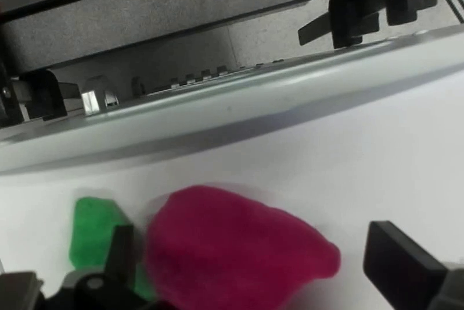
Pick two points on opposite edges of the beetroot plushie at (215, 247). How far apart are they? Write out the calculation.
Physical span ≈ 5.8 cm
Edge pixels: (159, 210), (291, 298)
Span in pixels = √((291 - 159)² + (298 - 210)²) = 159 px
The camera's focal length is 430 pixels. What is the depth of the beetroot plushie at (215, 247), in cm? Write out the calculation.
Depth = focal length × physical span / span in pixels = 430 × 5.8 / 159 = 15.7 cm
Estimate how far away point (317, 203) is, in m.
0.183
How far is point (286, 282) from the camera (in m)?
0.147
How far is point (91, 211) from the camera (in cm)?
18.5
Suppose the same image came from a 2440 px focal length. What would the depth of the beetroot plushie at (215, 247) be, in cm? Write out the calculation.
Depth = focal length × physical span / span in pixels = 2440 × 5.8 / 159 = 89.0 cm
